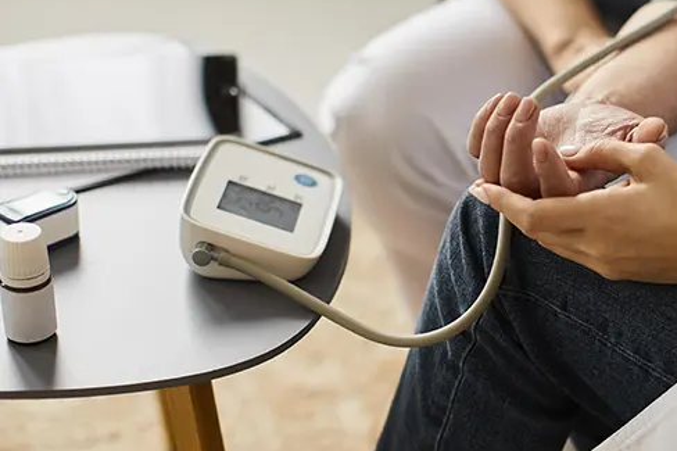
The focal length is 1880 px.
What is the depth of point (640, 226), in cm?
129.7
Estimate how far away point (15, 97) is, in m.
1.670
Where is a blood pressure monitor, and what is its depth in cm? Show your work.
Pixel: (258, 208)
Edges: (183, 200), (335, 218)
Span in the image = sqrt((335 - 183)^2 + (218 - 200)^2) = 153 px
True span ≈ 12.0 cm
Distance from the camera = focal length * true span / span in the image = 1880 * 12.0 / 153 = 147.5 cm
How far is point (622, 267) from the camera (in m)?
1.315
